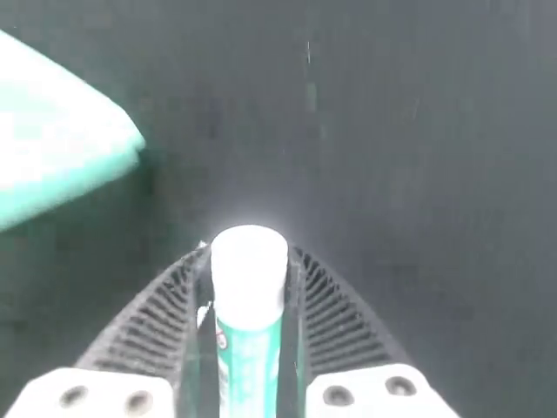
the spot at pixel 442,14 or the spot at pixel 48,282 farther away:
spot at pixel 442,14
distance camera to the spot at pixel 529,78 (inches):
12.2
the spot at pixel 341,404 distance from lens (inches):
3.0
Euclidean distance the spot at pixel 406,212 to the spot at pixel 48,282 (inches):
9.3
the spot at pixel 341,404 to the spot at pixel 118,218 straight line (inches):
8.2
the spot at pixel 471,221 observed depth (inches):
11.4
